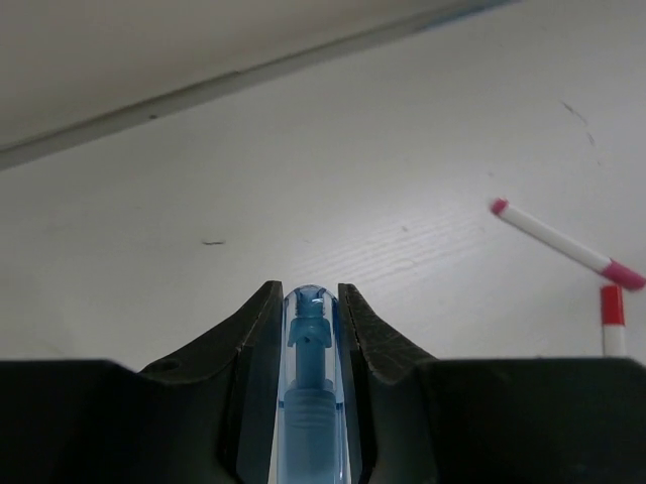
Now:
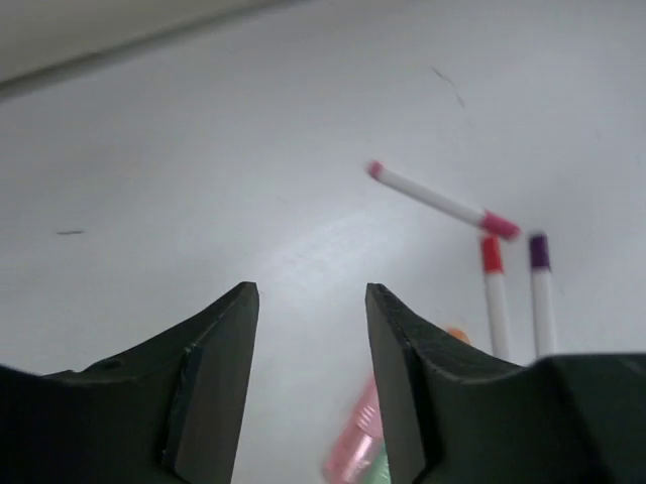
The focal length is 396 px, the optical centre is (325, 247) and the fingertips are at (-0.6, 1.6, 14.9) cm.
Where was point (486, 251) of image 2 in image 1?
[605, 300]
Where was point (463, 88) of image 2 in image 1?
[595, 126]
